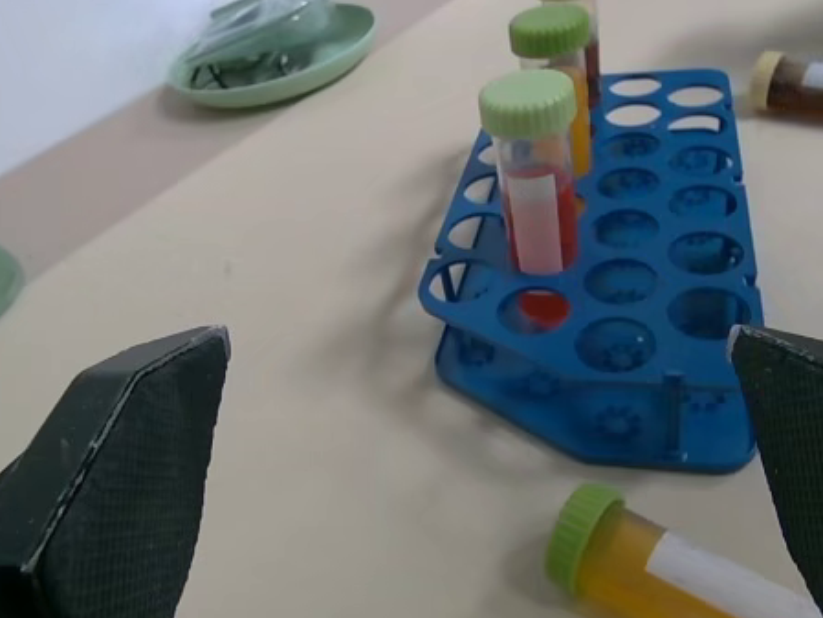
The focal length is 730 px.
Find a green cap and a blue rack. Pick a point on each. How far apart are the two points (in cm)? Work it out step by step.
Green cap: pixel (589, 501), depth ≈ 22.1 cm
Blue rack: pixel (629, 386), depth ≈ 23.7 cm
Gap in the image plane ≈ 3.8 cm
Depth gap = 23.7 − 22.1 = 1.6 cm
Distance = √(gap in the image plane² + depth gap²) = √(3.8² + 1.6²) = 4.1 cm
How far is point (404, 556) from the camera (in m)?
0.25
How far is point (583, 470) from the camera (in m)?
0.26
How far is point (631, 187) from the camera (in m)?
0.34
